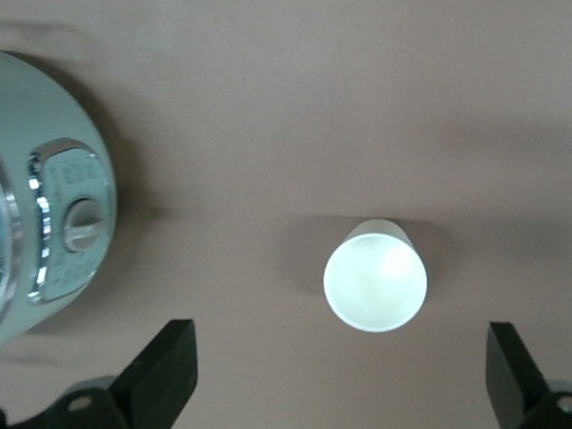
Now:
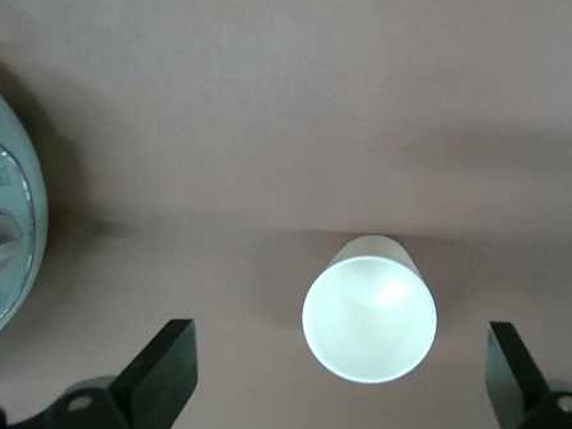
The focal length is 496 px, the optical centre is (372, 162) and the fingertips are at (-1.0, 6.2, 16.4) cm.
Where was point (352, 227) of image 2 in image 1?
[361, 212]
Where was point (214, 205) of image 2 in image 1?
[249, 194]
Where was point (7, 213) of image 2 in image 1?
[94, 199]
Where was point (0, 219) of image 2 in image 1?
[91, 204]
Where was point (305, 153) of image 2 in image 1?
[323, 151]
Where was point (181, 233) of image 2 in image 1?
[222, 217]
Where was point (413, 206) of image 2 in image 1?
[414, 194]
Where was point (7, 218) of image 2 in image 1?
[95, 203]
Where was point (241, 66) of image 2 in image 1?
[271, 81]
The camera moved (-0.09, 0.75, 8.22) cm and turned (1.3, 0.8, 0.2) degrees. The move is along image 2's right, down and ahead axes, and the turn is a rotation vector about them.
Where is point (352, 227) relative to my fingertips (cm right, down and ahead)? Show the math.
Match in image 1: (361, 212)
Lens distortion: small
With the camera's turn undone = (361, 212) rotated by (-1.3, -0.8, -0.2) degrees = (354, 223)
Disparity in y = 223 - 227 = -4 px, too small to triangulate
Estimated depth ≈ 36.3 cm
Right of the camera = (x - centre x) · depth / focal length = (352 - 372) · 36.3 / 496 = -1.5 cm
Down from the camera = (y - centre y) · depth / focal length = (227 - 162) · 36.3 / 496 = 4.8 cm
Offset = (right, down, depth) - fingertips = (-1.5, 4.8, 36.3) - (-1.0, 6.2, 16.4) = (-0.5, -1.4, 19.9) cm
Between the fingers? no
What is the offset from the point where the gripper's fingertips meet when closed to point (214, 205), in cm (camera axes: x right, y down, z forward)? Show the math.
Match in image 1: (249, 194)
Lens distortion: small
With the camera's turn undone = (249, 194) rotated by (-1.3, -0.8, -0.2) degrees = (242, 206)
Disparity in x = 242 - 214 = 28 px
Pixels from centre = 242 - 372 = -130 px
Depth = (focal length · move right - pixels from centre · move ahead) / disparity = (496 · (-0.09) - (-130) · 8.22) / 28 = (-44.64 - (-1068.6)) / 28 = 1023.96 / 28 = 36.6 cm
Right of the camera = (x - centre x) · depth / focal length = (214 - 372) · 36.6 / 496 = -11.7 cm
Down from the camera = (y - centre y) · depth / focal length = (205 - 162) · 36.6 / 496 = 3.2 cm
Offset = (right, down, depth) - fingertips = (-11.7, 3.2, 36.6) - (-1.0, 6.2, 16.4) = (-10.7, -3.0, 20.2) cm
Between the fingers? no
